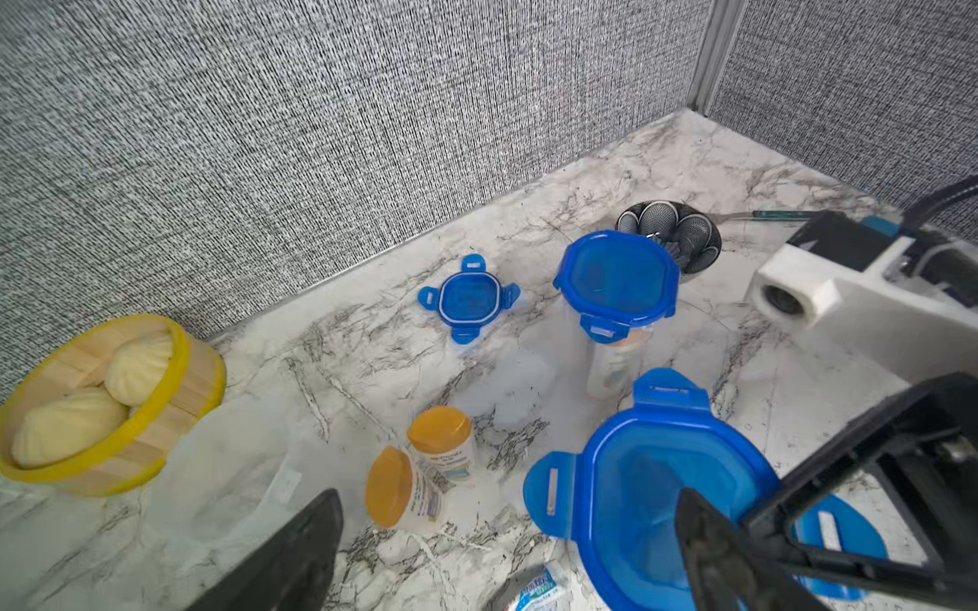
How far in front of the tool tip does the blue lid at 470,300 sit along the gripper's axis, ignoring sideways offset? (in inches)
12.5

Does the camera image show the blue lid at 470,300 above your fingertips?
yes

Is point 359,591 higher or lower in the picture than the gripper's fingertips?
lower

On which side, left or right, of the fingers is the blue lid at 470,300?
left

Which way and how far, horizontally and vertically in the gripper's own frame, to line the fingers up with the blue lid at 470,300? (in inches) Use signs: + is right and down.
-1.4, 3.6

